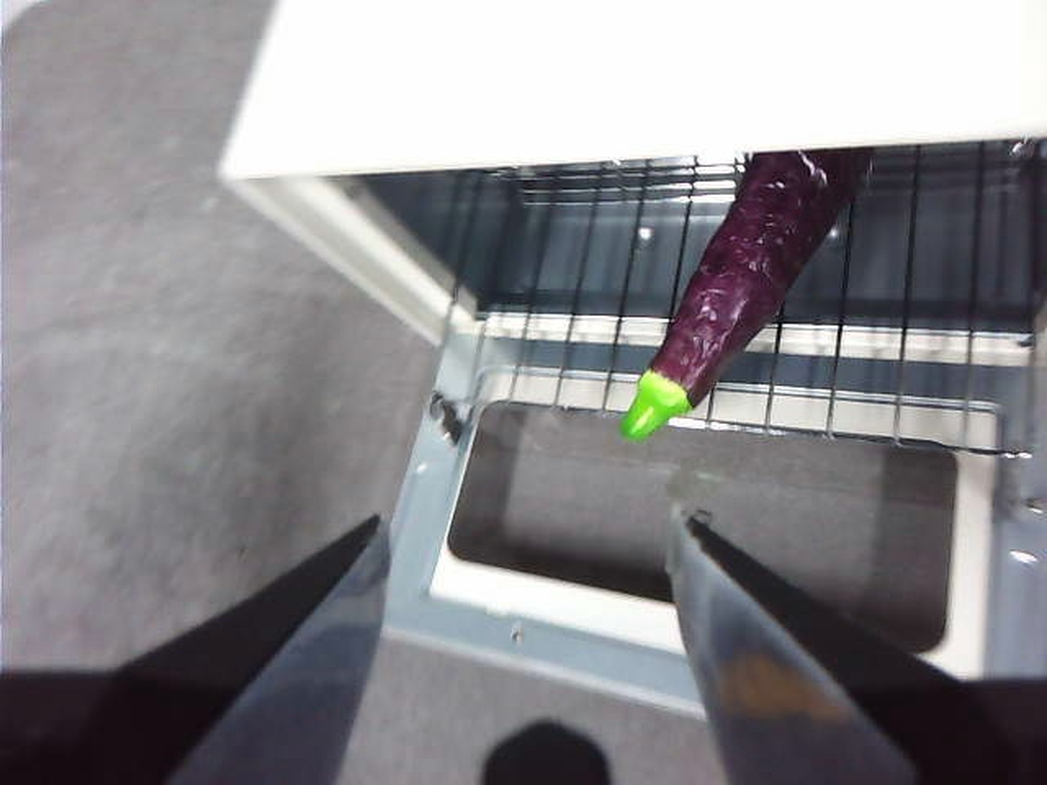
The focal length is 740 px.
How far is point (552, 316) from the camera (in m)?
0.375
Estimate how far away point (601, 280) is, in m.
0.398
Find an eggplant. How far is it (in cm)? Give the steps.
Pixel: (790, 197)
Endpoints: (697, 268), (777, 308)
Apparent span = √((777 − 697)² + (308 − 268)²) = 89 px
Actual span ≈ 3.4 cm
Distance from the camera = focal length × actual span ÷ apparent span = 740 × 3.4 ÷ 89 = 28.3 cm
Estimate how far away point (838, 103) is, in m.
0.184
